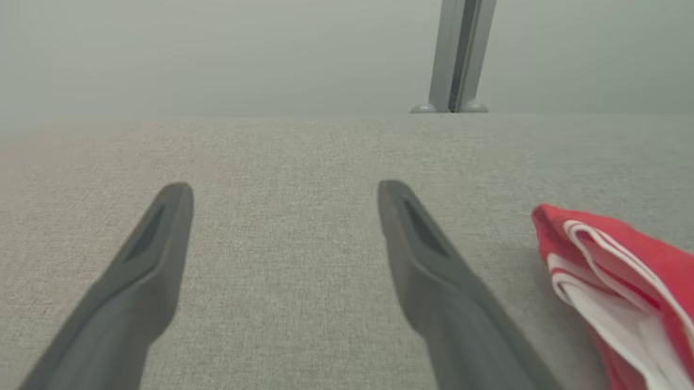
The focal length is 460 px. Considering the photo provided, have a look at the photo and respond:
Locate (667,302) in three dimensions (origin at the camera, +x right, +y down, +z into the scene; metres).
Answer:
(0.119, 0.040, 0.185)

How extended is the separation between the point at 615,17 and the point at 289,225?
0.611 m

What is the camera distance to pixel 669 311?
18.6 cm

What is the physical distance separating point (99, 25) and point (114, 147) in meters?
0.382

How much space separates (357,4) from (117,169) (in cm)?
42.5

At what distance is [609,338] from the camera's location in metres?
0.191

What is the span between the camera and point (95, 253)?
257 millimetres

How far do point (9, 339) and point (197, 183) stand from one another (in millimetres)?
145

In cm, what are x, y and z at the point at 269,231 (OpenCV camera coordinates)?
(-4.6, 2.1, 27.3)

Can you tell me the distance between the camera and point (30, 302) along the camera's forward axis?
22.8 cm

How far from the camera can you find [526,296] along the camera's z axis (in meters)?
0.241

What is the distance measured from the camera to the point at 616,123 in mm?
410

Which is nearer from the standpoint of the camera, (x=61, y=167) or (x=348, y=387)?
(x=348, y=387)

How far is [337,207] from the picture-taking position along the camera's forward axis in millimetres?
295

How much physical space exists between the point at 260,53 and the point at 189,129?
315 millimetres

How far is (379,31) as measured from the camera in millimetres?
649

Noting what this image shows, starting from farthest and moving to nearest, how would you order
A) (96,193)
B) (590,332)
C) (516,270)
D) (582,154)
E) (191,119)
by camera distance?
(191,119) > (582,154) > (96,193) > (516,270) > (590,332)

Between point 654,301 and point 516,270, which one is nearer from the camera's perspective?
point 654,301

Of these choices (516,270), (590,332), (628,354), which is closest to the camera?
(628,354)

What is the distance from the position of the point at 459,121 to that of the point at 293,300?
0.241 m

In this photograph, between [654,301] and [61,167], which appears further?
[61,167]

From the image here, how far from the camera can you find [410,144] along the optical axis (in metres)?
0.366

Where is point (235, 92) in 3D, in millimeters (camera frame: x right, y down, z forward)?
(-172, -161, 697)
